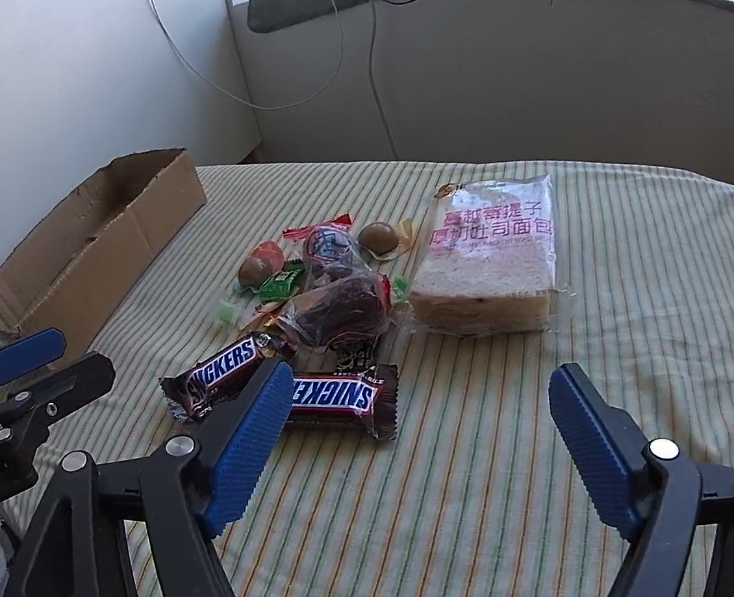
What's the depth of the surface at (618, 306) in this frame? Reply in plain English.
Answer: Looking through the camera, the surface at (618, 306) is about 21.2 centimetres away.
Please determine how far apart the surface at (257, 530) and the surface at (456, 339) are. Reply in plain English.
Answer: distance from the surface at (257, 530) to the surface at (456, 339) is roughly 15.3 centimetres
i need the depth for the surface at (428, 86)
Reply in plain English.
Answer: The camera sees the surface at (428, 86) at a depth of 61.4 centimetres.
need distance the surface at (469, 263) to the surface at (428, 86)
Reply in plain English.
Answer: Taking depth into account, the surface at (469, 263) and the surface at (428, 86) are 52.4 centimetres apart.
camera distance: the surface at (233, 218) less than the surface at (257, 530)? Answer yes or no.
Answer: No
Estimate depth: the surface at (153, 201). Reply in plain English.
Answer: As far as I can tell, the surface at (153, 201) is 32.4 centimetres from the camera.
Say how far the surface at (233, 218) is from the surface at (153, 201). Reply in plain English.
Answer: The surface at (233, 218) and the surface at (153, 201) are 8.1 centimetres apart.
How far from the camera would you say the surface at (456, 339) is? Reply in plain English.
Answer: The range from the camera to the surface at (456, 339) is 22.8 centimetres.
